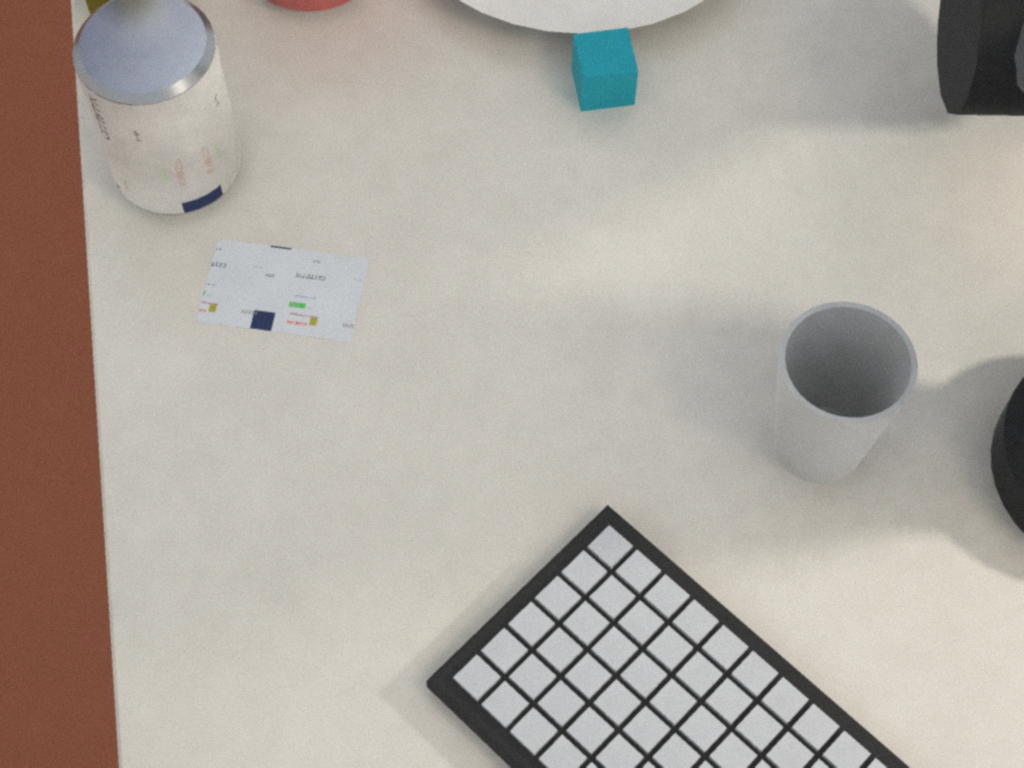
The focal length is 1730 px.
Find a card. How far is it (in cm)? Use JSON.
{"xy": [283, 290], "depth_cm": 95.5}
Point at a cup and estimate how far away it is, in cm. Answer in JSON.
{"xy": [842, 381], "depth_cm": 89.7}
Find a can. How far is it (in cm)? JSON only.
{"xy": [159, 103], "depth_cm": 88.6}
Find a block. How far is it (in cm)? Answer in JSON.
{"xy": [604, 69], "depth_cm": 98.8}
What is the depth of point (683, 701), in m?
0.83
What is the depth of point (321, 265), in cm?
96.3
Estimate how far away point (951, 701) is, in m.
0.85
